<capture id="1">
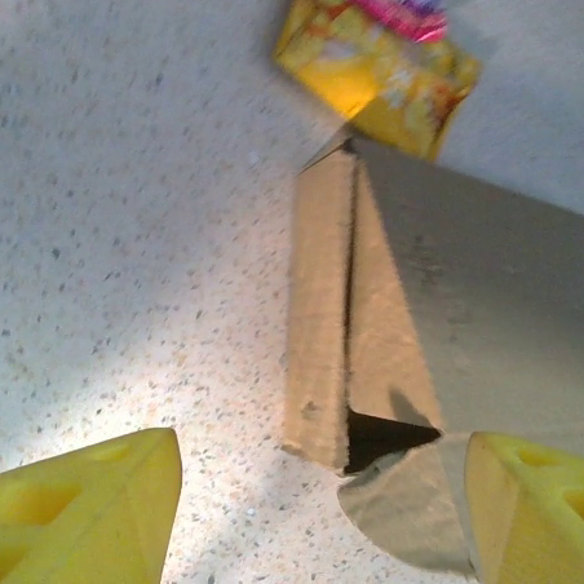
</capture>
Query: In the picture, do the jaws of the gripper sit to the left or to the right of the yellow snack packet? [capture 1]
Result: left
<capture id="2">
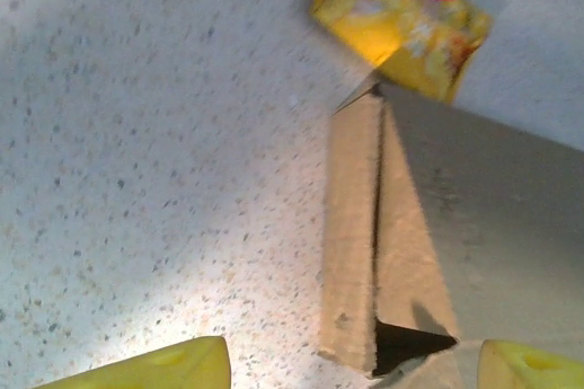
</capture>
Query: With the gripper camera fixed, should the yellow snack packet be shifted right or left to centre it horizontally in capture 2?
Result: left
